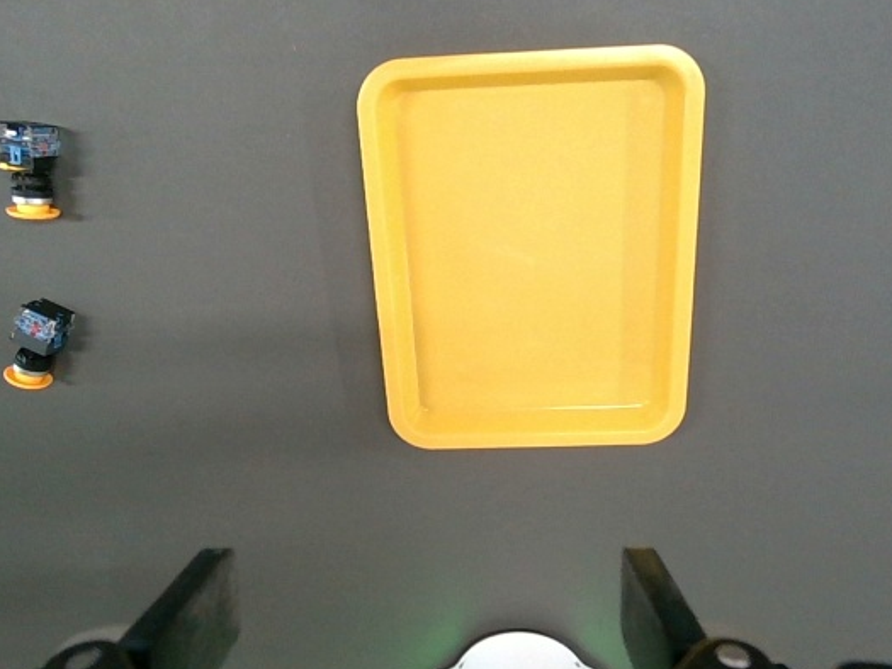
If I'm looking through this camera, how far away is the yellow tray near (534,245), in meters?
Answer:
That's 0.561 meters.
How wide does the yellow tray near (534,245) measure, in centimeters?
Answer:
Probably around 26.7 centimeters.
